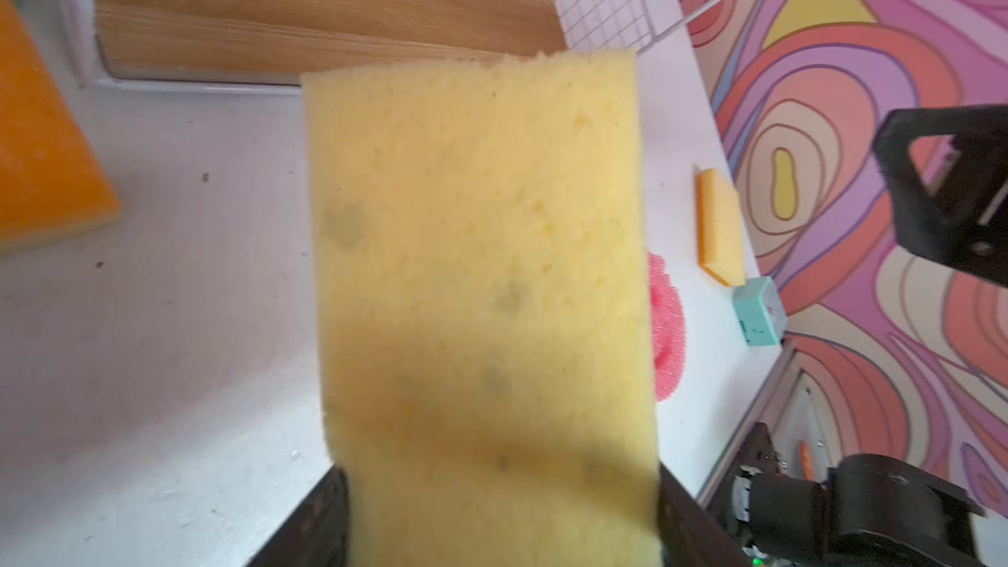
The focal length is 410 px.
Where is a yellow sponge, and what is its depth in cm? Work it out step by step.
Location: (721, 219)
Opposite edges: (716, 169), (723, 284)
Apparent size = sqrt((723 - 716)^2 + (284 - 169)^2) = 115 px
Real size ≈ 12.5 cm
Depth = focal length * real size / apparent size = 410 * 12.5 / 115 = 44.6 cm
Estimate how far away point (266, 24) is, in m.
0.18
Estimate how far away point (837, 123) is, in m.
0.53
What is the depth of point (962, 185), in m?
0.18
